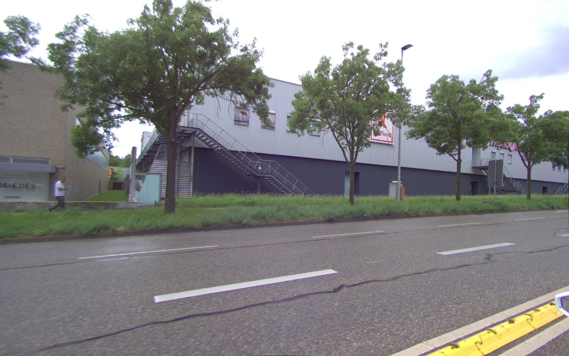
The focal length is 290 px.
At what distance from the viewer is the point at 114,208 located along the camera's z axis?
12.5 meters

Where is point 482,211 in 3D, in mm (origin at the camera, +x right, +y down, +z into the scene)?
(12281, 1907, 18349)

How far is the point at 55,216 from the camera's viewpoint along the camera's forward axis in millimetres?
10409

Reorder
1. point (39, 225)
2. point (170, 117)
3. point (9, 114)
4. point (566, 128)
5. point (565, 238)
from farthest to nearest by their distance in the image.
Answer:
point (566, 128) → point (9, 114) → point (170, 117) → point (39, 225) → point (565, 238)

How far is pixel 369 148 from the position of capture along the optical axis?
33856 mm

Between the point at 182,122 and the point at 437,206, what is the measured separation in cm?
1802

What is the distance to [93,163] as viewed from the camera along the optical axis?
1835 inches

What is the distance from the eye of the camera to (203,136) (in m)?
23.4

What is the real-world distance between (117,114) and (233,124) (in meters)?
13.0

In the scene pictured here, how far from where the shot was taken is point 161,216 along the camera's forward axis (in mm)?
10882

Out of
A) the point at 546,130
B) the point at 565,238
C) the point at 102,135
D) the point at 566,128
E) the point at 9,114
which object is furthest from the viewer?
the point at 546,130

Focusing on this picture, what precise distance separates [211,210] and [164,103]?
15.4 ft

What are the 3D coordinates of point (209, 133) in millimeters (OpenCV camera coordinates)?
(-6511, -3793, 24726)

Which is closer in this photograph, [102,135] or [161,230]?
[161,230]

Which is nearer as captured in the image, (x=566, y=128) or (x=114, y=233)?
(x=114, y=233)

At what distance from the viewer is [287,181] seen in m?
28.8

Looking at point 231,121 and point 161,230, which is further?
point 231,121

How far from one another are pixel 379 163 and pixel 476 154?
21280 millimetres

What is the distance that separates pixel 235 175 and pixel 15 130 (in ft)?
52.5

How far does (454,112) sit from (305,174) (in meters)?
14.4

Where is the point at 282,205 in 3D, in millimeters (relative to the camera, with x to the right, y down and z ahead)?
(-198, 1130, 13741)

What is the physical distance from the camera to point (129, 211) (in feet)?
38.3

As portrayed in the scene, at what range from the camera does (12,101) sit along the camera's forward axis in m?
20.8
